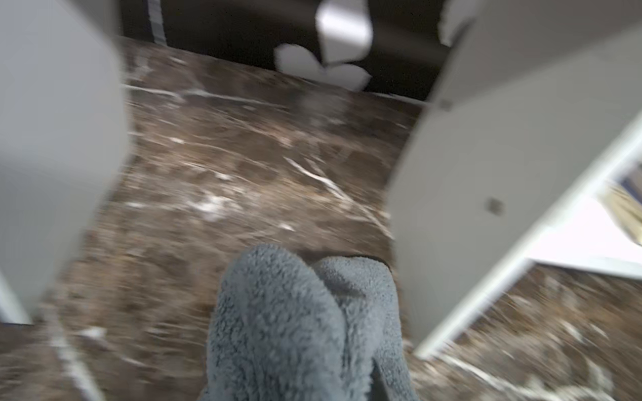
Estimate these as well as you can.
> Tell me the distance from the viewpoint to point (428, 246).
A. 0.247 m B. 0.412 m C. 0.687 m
A
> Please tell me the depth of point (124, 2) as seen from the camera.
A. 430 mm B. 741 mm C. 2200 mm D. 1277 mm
A
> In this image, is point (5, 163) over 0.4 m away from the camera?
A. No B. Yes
A
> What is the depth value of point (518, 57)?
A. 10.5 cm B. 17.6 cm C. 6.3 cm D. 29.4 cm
B
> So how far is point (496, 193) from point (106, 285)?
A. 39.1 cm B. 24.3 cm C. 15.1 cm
B
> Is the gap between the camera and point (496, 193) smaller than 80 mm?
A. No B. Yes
A
